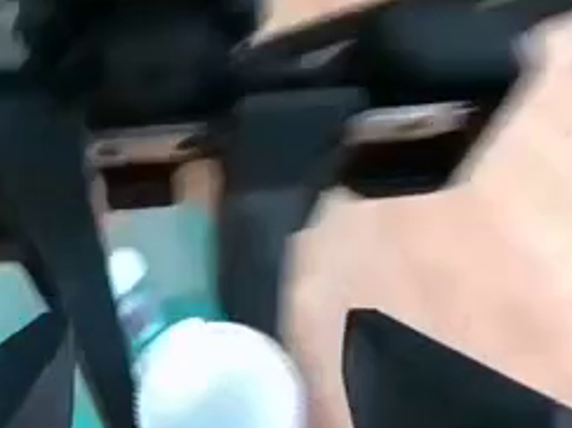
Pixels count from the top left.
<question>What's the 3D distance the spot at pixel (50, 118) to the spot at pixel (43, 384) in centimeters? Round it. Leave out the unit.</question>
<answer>10</answer>
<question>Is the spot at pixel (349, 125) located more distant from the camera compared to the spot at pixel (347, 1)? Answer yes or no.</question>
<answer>No</answer>
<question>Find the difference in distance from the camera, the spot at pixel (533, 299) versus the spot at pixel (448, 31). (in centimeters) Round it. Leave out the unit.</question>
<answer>24</answer>
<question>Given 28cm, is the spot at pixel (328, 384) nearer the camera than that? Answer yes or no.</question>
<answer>No</answer>
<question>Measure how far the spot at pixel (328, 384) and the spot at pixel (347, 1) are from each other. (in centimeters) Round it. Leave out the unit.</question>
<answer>37</answer>
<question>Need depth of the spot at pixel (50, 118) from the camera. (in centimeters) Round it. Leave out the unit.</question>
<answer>16</answer>
